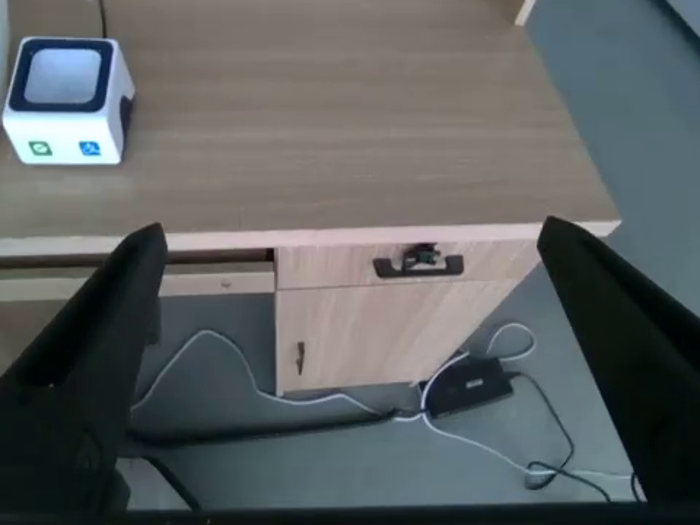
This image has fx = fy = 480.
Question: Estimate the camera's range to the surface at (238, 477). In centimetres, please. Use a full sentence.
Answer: The camera sees the surface at (238, 477) at a depth of 104.1 cm.

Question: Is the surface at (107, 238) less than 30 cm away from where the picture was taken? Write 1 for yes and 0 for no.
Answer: 0

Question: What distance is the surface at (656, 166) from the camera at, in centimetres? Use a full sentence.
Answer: The z-distance from the camera to the surface at (656, 166) is 173.1 cm.

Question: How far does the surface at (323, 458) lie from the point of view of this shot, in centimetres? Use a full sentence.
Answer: Along the camera's viewing axis, the surface at (323, 458) is 109.2 cm out.

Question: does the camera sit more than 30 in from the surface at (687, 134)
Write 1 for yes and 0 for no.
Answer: 1

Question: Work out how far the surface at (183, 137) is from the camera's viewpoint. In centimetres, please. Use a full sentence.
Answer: From the viewpoint of this photo, the surface at (183, 137) is 49.6 cm away.

